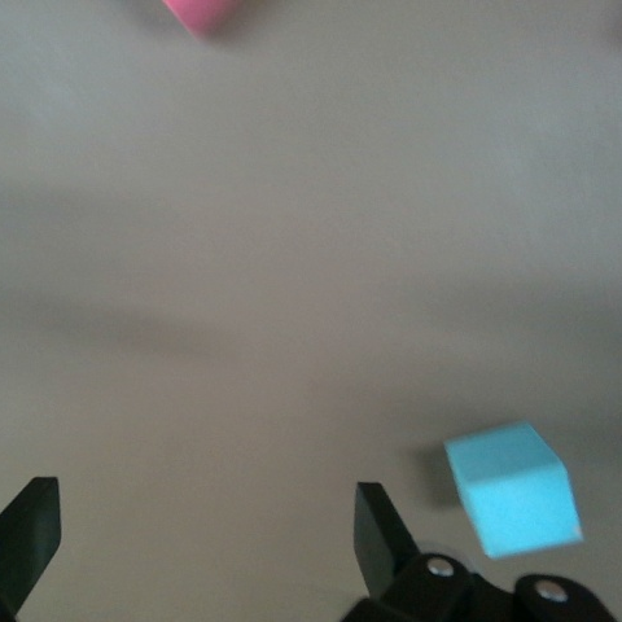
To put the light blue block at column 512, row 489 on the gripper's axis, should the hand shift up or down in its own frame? Down.
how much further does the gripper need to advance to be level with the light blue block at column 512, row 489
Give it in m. 0.162 meters.
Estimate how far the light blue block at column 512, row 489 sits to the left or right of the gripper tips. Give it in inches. 7.5 inches to the right.
